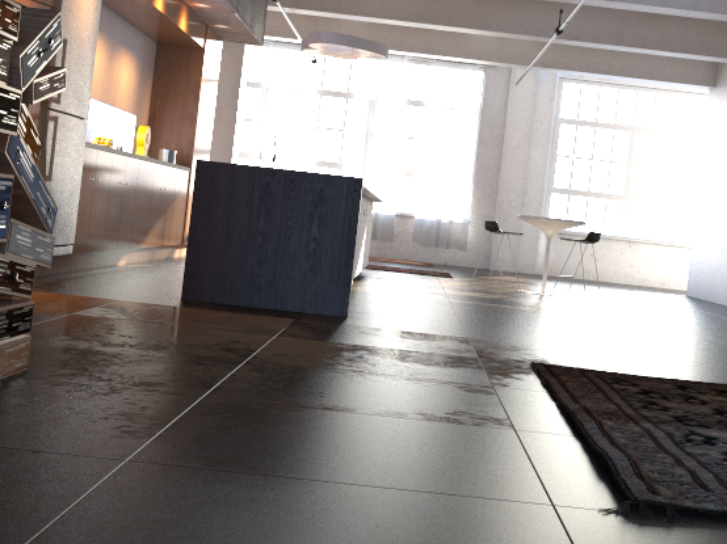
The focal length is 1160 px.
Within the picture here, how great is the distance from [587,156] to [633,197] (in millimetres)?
1166

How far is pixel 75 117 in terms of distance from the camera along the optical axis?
8823mm

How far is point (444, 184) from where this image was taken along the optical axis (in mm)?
21527

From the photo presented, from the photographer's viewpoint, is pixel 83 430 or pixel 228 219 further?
pixel 228 219

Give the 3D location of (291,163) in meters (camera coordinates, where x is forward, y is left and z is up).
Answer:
(21.68, 1.32, 2.03)

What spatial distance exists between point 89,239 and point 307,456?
6.73m

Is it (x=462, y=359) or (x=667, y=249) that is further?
(x=667, y=249)

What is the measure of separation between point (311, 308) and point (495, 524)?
5.31 meters

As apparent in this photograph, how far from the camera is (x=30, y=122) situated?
4304 millimetres

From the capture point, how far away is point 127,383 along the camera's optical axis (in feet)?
14.0

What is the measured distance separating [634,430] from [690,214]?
18.4m

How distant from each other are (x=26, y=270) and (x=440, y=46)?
597 inches

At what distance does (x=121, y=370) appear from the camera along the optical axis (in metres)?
4.57

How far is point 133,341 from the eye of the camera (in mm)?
5487

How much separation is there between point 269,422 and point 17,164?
1260 millimetres

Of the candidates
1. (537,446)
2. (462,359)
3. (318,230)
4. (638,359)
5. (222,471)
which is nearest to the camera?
(222,471)

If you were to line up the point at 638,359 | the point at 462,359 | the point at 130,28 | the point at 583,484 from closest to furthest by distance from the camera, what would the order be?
the point at 583,484 → the point at 462,359 → the point at 638,359 → the point at 130,28

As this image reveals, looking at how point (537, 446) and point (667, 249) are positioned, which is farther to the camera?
point (667, 249)

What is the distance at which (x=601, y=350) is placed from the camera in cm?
751

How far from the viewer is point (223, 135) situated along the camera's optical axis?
18.9 m

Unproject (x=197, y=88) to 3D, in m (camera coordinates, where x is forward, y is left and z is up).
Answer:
(13.49, 1.91, 2.12)

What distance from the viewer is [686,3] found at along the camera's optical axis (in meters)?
13.0

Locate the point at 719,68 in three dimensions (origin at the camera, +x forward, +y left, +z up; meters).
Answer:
(18.46, -5.79, 3.31)
